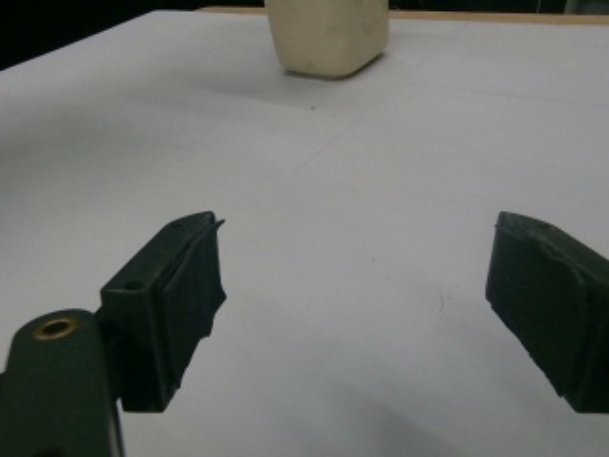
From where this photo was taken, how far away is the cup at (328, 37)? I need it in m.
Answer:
approx. 0.308 meters
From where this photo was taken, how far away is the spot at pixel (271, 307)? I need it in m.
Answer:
approx. 0.171 meters
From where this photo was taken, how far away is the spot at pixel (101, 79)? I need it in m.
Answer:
approx. 0.441 meters
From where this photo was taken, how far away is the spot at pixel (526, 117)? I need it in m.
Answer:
approx. 0.248 meters
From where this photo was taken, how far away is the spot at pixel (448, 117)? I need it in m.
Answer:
approx. 0.263 meters
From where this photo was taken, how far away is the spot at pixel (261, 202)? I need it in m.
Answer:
approx. 0.227 meters
